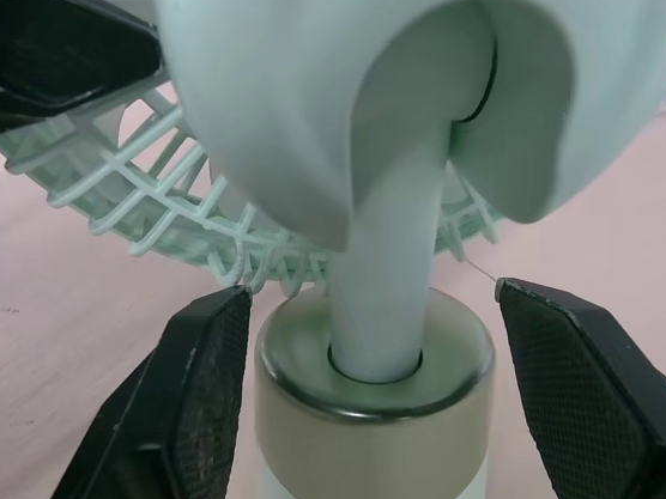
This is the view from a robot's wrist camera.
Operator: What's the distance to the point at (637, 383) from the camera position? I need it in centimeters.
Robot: About 6.0 cm.
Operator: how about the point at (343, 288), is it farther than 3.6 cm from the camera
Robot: Yes
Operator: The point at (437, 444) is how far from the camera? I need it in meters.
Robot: About 0.098 m.
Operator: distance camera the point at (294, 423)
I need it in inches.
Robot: Approximately 3.9 in.
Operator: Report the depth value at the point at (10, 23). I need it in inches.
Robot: Somewhere near 2.4 in.
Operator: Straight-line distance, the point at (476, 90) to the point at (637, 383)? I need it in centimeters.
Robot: That's roughly 4.4 cm.
